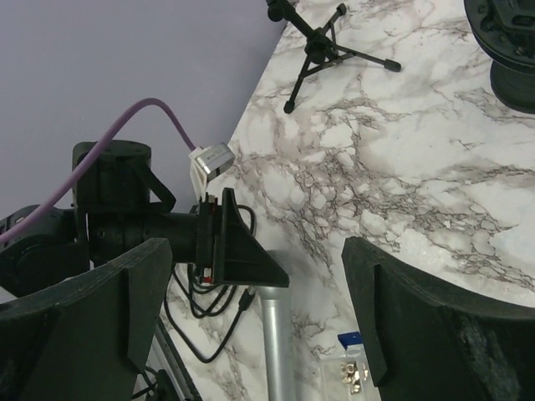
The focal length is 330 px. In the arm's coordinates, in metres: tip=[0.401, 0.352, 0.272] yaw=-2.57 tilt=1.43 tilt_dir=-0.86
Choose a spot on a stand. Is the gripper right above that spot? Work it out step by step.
Stand: pixel (323, 52)
Spot straight below the gripper: (445, 313)
Gap right in the image ≈ -0.055 m
Gap up in the image ≈ 0.364 m
Image right, in the arm's axes = (cos(yaw), sin(yaw)) = (cos(-2.57), sin(-2.57)) = (-0.841, -0.541)
Image up, in the arm's axes = (-sin(yaw), cos(yaw)) = (0.541, -0.841)
Move = gap right × image right + gap up × image up = -0.055 × (-0.841, -0.541) + 0.364 × (0.541, -0.841) = (0.243, -0.276) m
New position = tip + move = (0.401, 0.352) + (0.243, -0.276) = (0.644, 0.076) m
Distance to move = √(0.243² + (-0.276)²) = 0.368 m
Lined up (within 0.02 m)? 0.368 ≥ 0.02, so no
